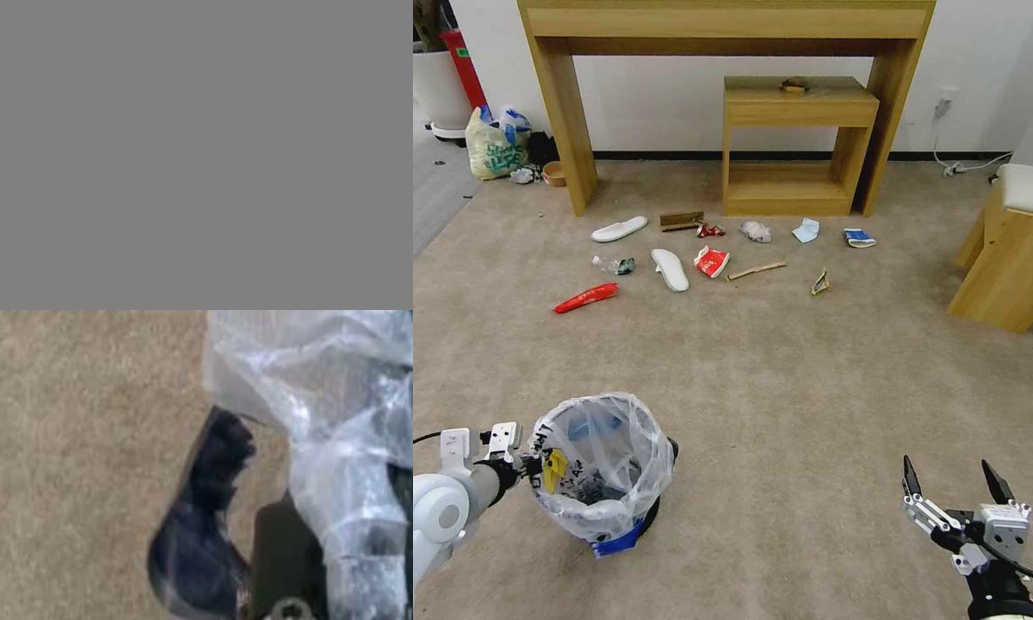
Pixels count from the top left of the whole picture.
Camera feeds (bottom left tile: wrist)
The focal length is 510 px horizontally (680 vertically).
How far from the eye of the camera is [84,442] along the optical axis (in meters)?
0.363

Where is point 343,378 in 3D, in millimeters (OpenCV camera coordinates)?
(31, -14, 111)

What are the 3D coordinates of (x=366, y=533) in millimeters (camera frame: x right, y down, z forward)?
(33, 10, 100)

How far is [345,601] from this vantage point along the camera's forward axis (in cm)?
9.7

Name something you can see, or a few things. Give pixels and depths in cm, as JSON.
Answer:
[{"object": "lettered bag", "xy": [366, 331], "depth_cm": 10.8}]

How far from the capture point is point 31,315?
38.3 centimetres

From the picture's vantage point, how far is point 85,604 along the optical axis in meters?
0.335

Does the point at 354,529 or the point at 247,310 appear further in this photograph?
the point at 247,310

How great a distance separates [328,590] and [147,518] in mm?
258

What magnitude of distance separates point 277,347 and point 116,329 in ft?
0.916

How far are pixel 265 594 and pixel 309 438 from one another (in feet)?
0.094

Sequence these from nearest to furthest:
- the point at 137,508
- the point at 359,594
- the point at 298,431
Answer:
1. the point at 359,594
2. the point at 298,431
3. the point at 137,508

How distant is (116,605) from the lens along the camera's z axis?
1.100 feet

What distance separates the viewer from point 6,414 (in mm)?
366

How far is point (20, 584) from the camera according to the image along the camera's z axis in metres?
0.337

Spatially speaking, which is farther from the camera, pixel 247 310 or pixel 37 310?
pixel 37 310

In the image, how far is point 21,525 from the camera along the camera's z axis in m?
0.348

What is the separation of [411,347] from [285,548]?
0.043m
